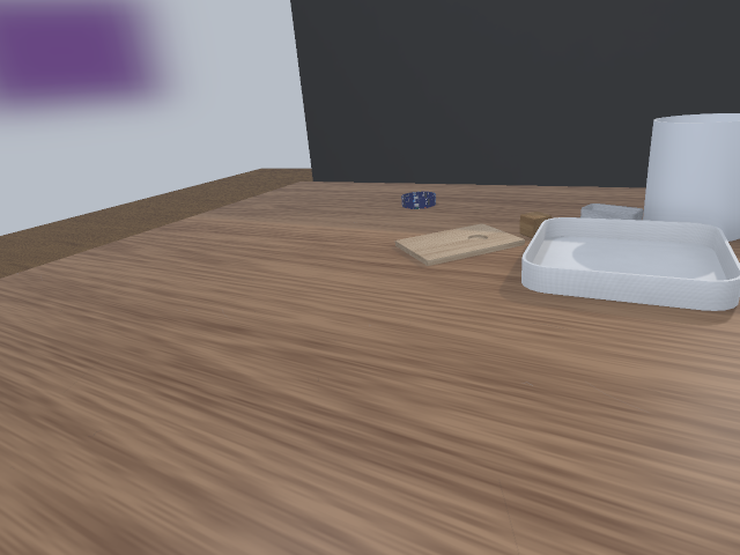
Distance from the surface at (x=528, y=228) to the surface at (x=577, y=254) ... 103 millimetres
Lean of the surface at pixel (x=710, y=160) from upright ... 1°
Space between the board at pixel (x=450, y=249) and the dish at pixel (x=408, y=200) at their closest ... 182 millimetres
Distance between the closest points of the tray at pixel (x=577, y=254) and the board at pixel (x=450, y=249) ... 20 millimetres
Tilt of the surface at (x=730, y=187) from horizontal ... 89°
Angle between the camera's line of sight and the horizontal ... 21°
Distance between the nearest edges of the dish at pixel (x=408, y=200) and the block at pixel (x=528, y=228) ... 245 millimetres
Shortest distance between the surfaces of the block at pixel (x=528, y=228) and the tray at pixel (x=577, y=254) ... 11 millimetres
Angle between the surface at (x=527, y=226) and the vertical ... 0°
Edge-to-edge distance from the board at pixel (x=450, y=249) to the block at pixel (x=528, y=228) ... 26 millimetres
